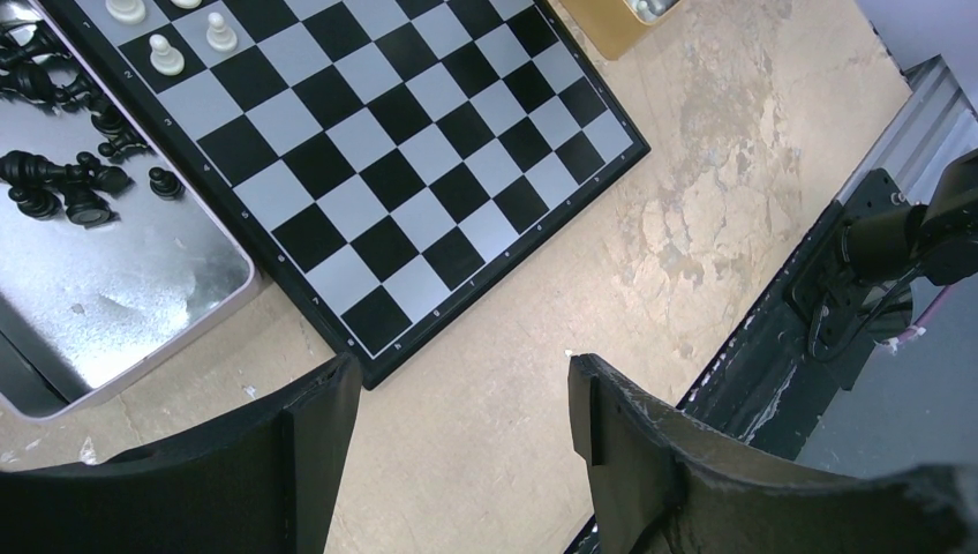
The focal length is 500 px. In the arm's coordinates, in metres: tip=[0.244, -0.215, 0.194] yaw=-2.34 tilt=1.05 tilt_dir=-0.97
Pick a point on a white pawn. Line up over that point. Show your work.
White pawn: at (164, 57)
Going straight down, the gripper lands at: (392, 369)
Error right in the picture ≈ -0.134 m
Error up in the picture ≈ 0.168 m
Picture right, in the arm's axes = (cos(yaw), sin(yaw)) = (cos(-2.34), sin(-2.34)) = (-0.696, -0.718)
Picture up, in the arm's axes = (-sin(yaw), cos(yaw)) = (0.718, -0.696)
Move = error right · picture right + error up · picture up = -0.134 · (-0.696, -0.718) + 0.168 · (0.718, -0.696) = (0.214, -0.021) m
Goal = tip + move = (0.244, -0.215) + (0.214, -0.021) = (0.458, -0.236) m
Length of the move = √(0.214² + (-0.021)²) = 0.215 m
Lined up before moving (within 0.02 m)? 0.215 ≥ 0.02, so no
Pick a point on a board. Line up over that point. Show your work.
Board: at (401, 133)
Going straight down, the gripper lands at: (392, 369)
Error right in the picture ≈ 0.000 m
Error up in the picture ≈ 0.151 m
Picture right, in the arm's axes = (cos(yaw), sin(yaw)) = (cos(-2.34), sin(-2.34)) = (-0.696, -0.718)
Picture up, in the arm's axes = (-sin(yaw), cos(yaw)) = (0.718, -0.696)
Move = error right · picture right + error up · picture up = 0.000 · (-0.696, -0.718) + 0.151 · (0.718, -0.696) = (0.108, -0.105) m
Goal = tip + move = (0.244, -0.215) + (0.108, -0.105) = (0.352, -0.320) m
Length of the move = √(0.108² + (-0.105)²) = 0.151 m
Lined up before moving (within 0.02 m)? 0.151 ≥ 0.02, so no
